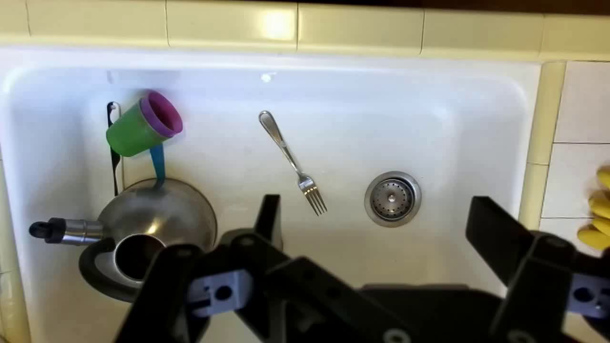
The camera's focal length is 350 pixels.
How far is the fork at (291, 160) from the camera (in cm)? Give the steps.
Physical size ~ 22.0 cm
Opposite edges: (261, 111), (323, 212)
Size in pixels = sqrt((323 - 261)**2 + (212 - 111)**2) = 119 px
Depth = focal length * physical size / size in pixels = 350 * 22.0 / 119 = 64.7 cm
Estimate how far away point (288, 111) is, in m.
0.62
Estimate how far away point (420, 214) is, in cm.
68.2
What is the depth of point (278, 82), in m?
0.59
